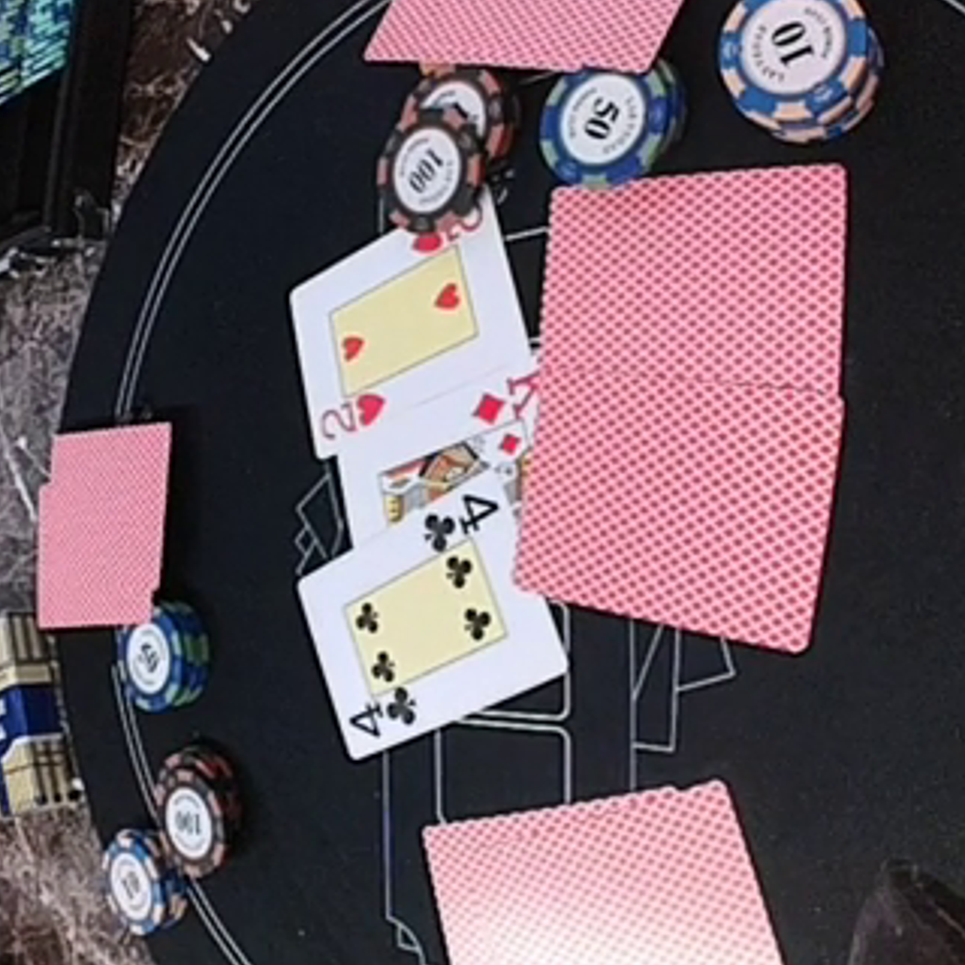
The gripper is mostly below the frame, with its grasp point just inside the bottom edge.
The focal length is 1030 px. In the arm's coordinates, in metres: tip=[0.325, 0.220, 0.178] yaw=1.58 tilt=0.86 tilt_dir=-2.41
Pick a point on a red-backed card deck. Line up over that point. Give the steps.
Red-backed card deck: at (607, 915)
Going straight down, the gripper lands at: (864, 732)
Error right in the picture ~ -0.071 m
Error up in the picture ~ -0.054 m
Picture right, in the arm's axes = (cos(yaw), sin(yaw)) = (cos(1.58), sin(1.58)) = (-0.009, 1.000)
Picture up, in the arm's axes = (-sin(yaw), cos(yaw)) = (-1.000, -0.009)
Move = error right * picture right + error up * picture up = -0.071 * (-0.009, 1.000) + (-0.054) * (-1.000, -0.009) = (0.055, -0.071) m
Goal = tip + move = (0.325, 0.220) + (0.055, -0.071) = (0.380, 0.149) m
Length of the move = sqrt(0.055**2 + (-0.071)**2) = 0.090 m
Already lined up (within 0.02 m)? 0.090 >= 0.02, so no
